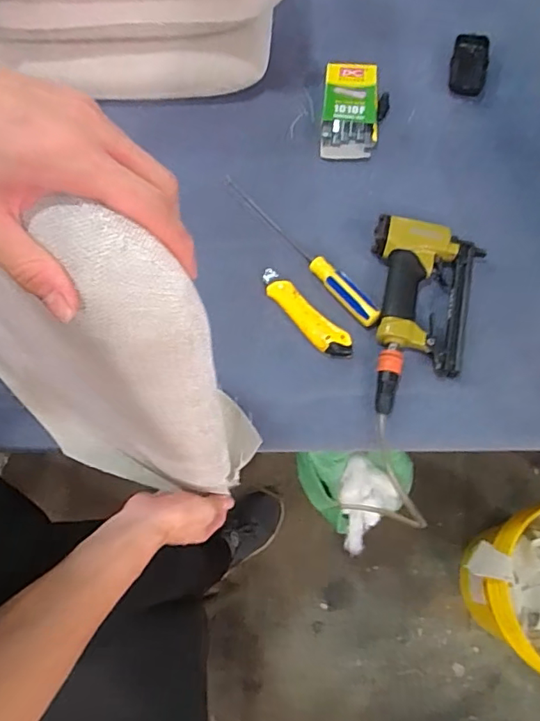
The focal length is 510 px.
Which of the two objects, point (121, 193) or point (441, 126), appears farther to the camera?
point (441, 126)

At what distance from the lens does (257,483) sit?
1325 millimetres

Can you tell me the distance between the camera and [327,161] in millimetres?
748

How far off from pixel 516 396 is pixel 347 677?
928 mm

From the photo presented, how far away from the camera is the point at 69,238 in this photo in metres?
0.254

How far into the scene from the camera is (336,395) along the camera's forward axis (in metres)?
0.617

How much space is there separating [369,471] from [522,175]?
48.6 centimetres

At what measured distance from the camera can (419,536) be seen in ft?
4.244

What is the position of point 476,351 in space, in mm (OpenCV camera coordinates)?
(258, -11, 638)

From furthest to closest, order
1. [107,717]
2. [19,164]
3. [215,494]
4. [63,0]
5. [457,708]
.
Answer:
[457,708] > [107,717] > [63,0] > [215,494] > [19,164]

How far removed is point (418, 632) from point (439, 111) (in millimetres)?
1121

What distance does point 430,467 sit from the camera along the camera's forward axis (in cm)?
134.3

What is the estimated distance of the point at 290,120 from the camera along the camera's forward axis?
77.7 cm

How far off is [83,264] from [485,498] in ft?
4.362

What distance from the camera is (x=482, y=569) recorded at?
94.5 centimetres

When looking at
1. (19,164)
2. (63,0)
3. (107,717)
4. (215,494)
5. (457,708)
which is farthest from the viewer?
(457,708)

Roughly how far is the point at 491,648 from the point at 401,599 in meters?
0.226

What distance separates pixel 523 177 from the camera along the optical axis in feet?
2.407

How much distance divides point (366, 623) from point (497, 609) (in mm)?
385

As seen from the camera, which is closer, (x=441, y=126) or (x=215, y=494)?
(x=215, y=494)

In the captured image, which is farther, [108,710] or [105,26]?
[108,710]

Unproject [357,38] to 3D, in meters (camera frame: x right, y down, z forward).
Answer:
(0.145, -0.534, 0.855)

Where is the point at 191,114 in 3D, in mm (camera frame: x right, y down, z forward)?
(-118, -372, 778)
